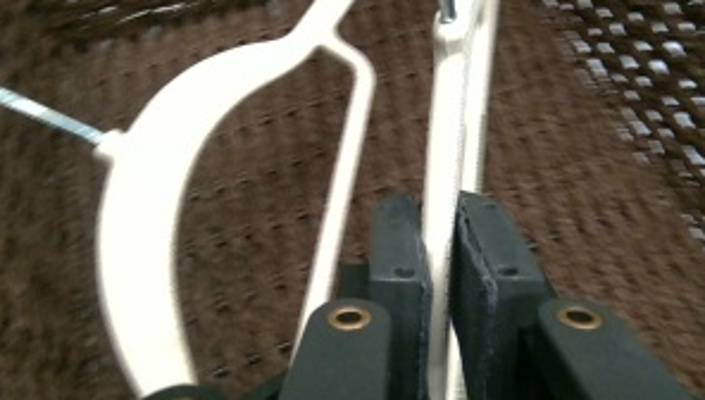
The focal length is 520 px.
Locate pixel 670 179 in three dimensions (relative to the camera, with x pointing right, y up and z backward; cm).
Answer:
(14.4, 0.9, -22.6)

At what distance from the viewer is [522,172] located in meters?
0.233

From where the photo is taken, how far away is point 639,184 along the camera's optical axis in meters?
0.229

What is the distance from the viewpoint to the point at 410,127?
0.804 feet

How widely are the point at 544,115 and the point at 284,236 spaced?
137mm

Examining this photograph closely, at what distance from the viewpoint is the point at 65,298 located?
0.197 m

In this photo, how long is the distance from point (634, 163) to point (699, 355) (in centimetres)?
8.8

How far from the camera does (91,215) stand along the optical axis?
223 mm

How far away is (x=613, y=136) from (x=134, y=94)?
23.0 centimetres

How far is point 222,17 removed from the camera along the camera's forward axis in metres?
0.275

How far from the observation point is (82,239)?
0.217 meters

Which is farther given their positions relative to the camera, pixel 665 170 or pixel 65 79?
pixel 65 79

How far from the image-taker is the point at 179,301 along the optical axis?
20.8 centimetres

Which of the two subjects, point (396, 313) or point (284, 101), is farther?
point (284, 101)

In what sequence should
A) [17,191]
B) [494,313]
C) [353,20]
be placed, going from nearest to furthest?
[494,313] → [17,191] → [353,20]

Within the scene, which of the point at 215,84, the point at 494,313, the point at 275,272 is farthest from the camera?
the point at 275,272

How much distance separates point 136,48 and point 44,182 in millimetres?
90

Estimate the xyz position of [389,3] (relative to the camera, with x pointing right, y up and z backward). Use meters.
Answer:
(0.020, 0.106, -0.280)

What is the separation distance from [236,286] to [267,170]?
0.181 ft

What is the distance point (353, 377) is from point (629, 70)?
9.15 inches

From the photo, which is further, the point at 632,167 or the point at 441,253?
the point at 632,167

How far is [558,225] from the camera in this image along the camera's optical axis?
8.69 inches

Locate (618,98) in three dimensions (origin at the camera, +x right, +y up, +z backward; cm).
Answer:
(13.0, 4.9, -24.5)
